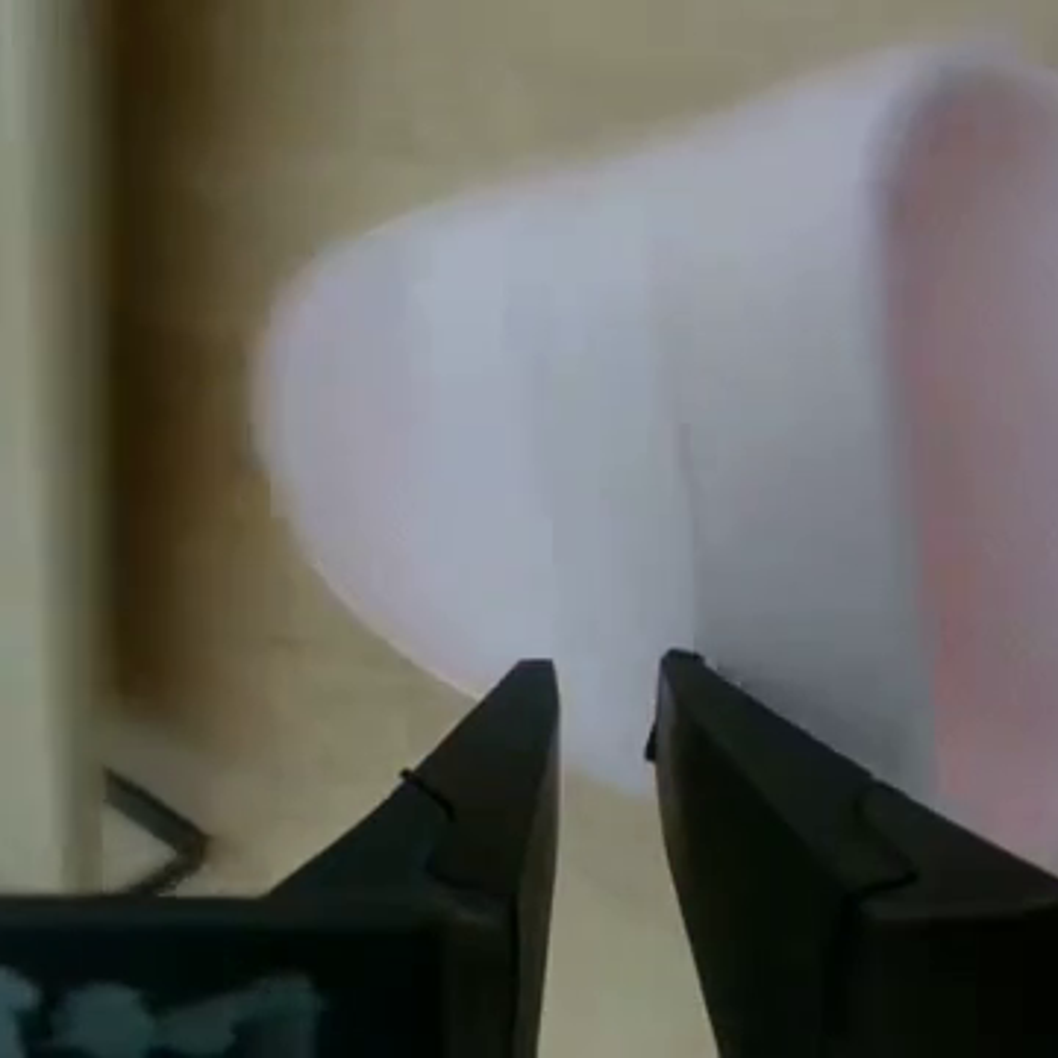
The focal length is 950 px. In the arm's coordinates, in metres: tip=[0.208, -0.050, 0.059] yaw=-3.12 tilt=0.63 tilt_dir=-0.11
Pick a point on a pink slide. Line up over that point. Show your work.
Pink slide: pixel (789, 445)
Where the gripper would land: (696, 626)
Gap right in the picture ≈ 0.012 m
Gap up in the picture ≈ 0.027 m
Picture right, in the arm's axes = (cos(yaw), sin(yaw)) = (cos(-3.12), sin(-3.12)) = (-1.000, -0.022)
Picture up, in the arm's axes = (-sin(yaw), cos(yaw)) = (0.022, -1.000)
Move = gap right · picture right + gap up · picture up = 0.012 · (-1.000, -0.022) + 0.027 · (0.022, -1.000) = (-0.011, -0.027) m
New position = tip + move = (0.208, -0.050) + (-0.011, -0.027) = (0.197, -0.077) m
Length of the move = √((-0.011)² + (-0.027)²) = 0.029 m
Lined up before moving (within 0.02 m)? 0.029 ≥ 0.02, so no
